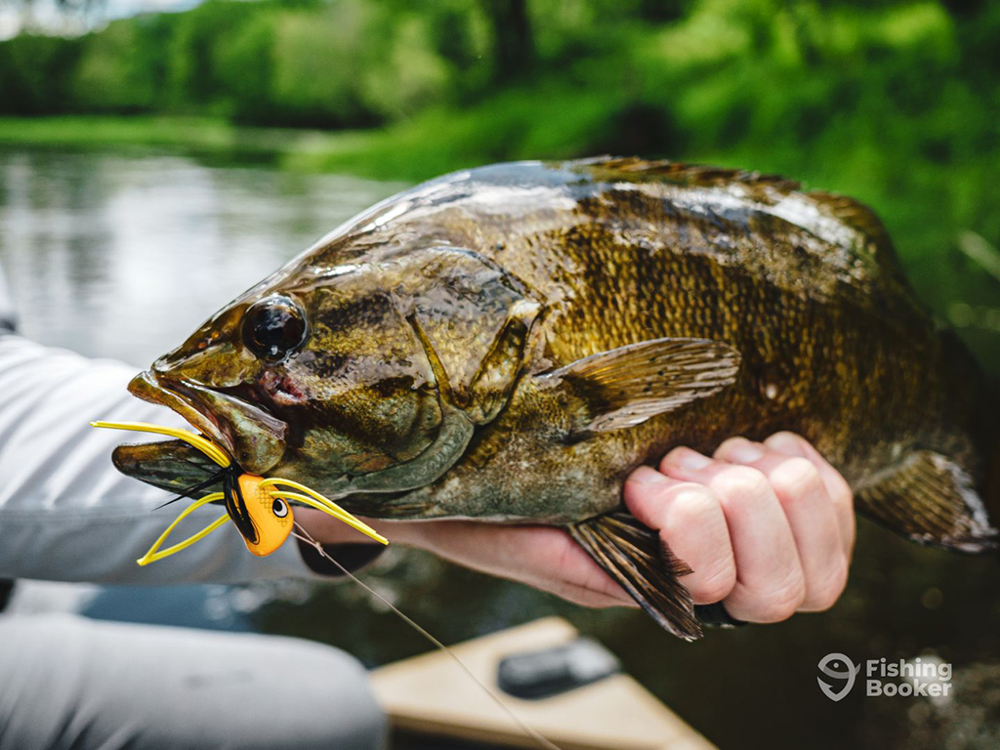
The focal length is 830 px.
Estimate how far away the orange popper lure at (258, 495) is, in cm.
22.4
